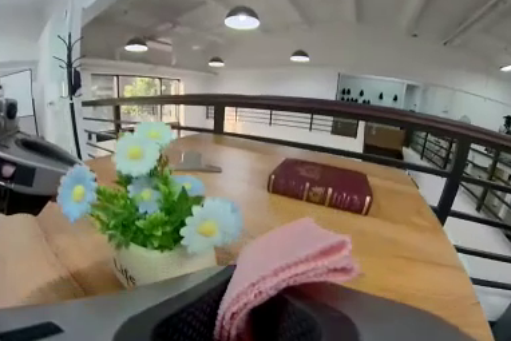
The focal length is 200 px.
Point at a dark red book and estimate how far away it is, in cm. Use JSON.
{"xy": [327, 186], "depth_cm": 39.9}
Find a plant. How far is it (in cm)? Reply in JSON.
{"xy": [147, 195], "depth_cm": 15.0}
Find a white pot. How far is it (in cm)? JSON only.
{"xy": [139, 266], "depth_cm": 16.4}
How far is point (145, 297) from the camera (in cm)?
6.8
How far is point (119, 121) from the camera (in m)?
1.78
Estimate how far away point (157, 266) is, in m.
0.16
